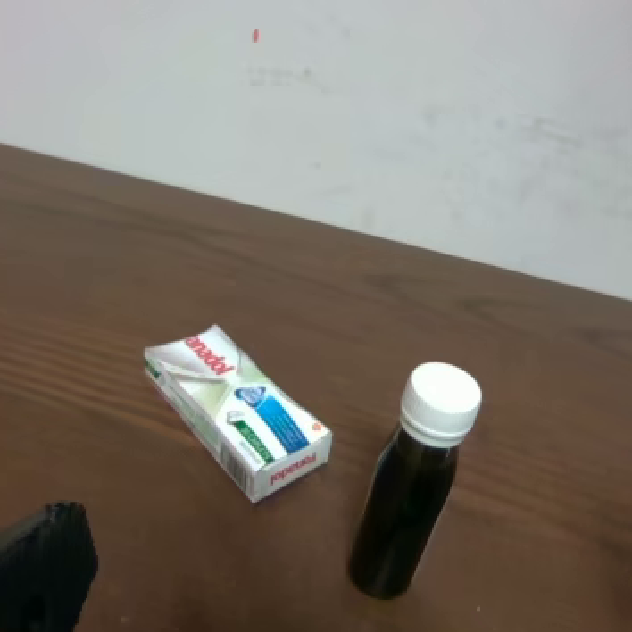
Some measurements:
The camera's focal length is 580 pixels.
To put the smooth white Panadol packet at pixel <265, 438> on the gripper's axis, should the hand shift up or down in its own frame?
down

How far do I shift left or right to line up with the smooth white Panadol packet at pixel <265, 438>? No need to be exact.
left by 4 centimeters

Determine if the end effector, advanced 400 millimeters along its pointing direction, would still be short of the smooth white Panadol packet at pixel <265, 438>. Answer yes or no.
no

